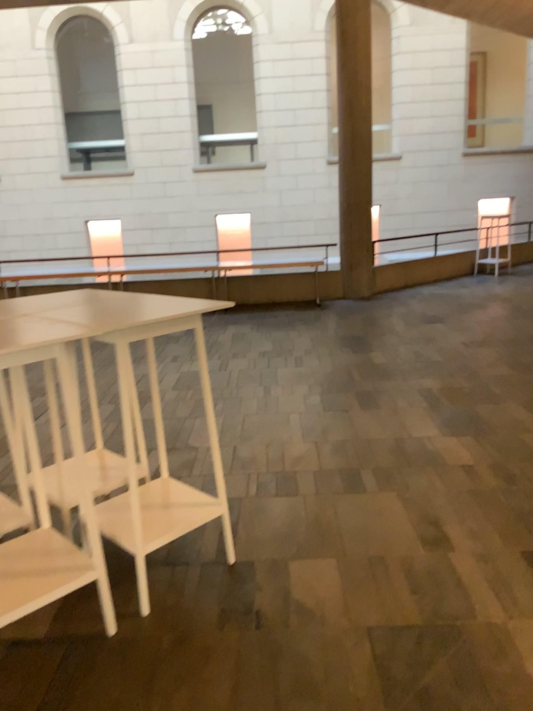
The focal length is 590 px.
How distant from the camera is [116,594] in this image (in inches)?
97.4

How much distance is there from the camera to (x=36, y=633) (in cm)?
227

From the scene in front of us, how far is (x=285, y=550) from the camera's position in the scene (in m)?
2.74

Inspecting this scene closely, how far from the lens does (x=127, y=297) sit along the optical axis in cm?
257

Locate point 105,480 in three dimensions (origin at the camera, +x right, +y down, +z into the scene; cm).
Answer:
(-80, 66, 293)

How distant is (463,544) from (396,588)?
1.56ft

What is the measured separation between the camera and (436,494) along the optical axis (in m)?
3.20

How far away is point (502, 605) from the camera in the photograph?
229 centimetres

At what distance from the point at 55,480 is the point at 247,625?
121 centimetres

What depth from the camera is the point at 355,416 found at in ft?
14.6

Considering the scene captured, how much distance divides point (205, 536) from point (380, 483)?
1095mm

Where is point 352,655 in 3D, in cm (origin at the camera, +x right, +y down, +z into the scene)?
(31, 108, 207)

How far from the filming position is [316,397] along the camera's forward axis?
494 centimetres

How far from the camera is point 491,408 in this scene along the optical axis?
176 inches

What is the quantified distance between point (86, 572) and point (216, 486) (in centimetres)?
63

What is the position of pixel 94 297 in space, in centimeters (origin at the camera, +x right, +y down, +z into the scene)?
(-73, -21, 250)

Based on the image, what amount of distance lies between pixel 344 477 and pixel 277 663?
151 cm

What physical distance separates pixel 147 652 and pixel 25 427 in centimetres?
104
